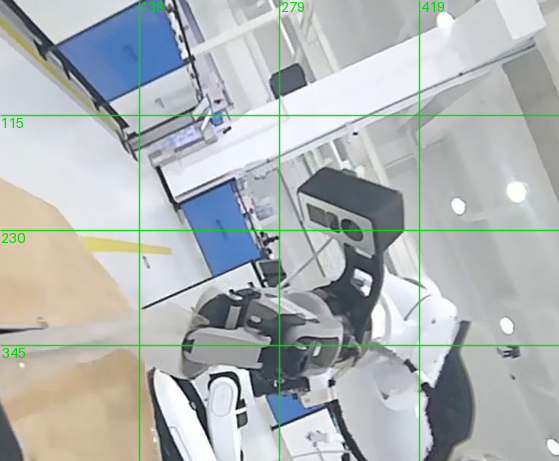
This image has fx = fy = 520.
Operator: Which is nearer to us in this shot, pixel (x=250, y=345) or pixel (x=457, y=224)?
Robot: Pixel (x=250, y=345).
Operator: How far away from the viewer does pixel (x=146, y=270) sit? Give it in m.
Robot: 3.88 meters.
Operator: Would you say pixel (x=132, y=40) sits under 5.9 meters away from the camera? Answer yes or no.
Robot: Yes.
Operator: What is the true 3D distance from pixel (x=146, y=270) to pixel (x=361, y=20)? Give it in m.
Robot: 4.13 meters.
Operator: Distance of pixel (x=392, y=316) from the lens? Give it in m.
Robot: 0.43 meters.
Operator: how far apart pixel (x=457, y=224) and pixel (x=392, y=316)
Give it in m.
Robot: 6.77 meters.
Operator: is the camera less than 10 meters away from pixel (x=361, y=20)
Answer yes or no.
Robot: Yes.
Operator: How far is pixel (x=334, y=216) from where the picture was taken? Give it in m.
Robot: 0.35 meters.
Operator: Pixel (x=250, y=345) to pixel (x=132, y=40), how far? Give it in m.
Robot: 3.95 meters.
